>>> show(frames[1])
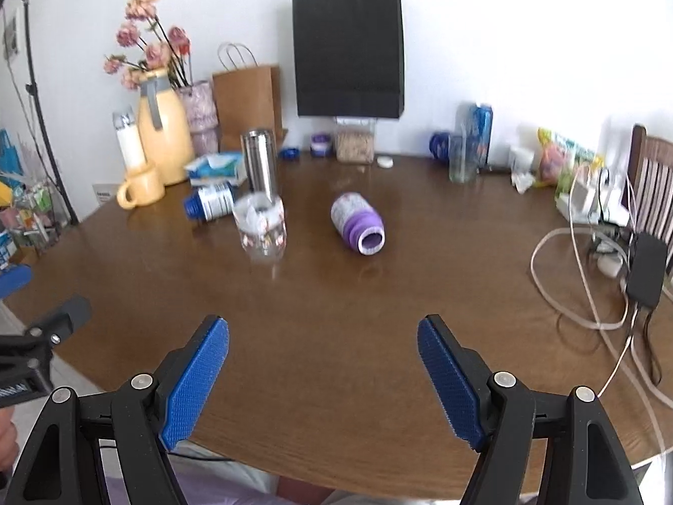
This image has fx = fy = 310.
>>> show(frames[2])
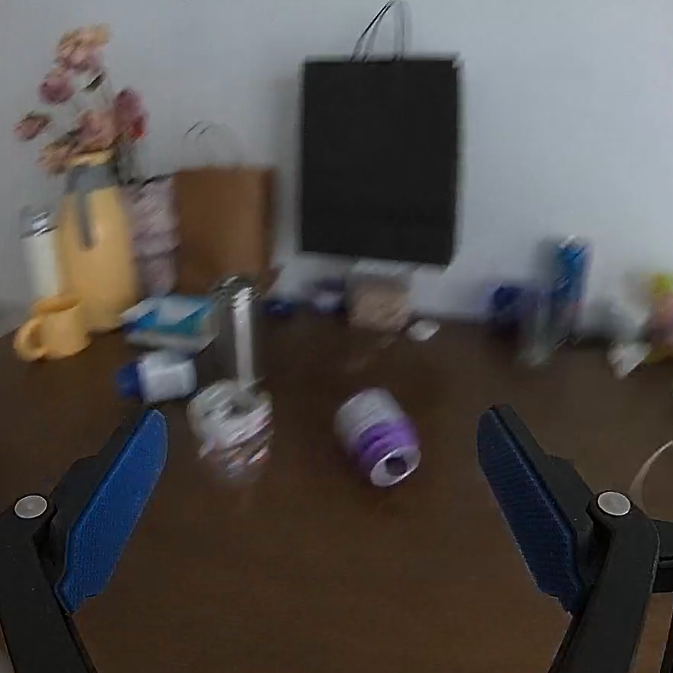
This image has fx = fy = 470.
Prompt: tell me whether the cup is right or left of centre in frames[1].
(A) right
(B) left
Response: (B)

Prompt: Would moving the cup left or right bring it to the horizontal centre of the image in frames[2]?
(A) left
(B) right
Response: (B)

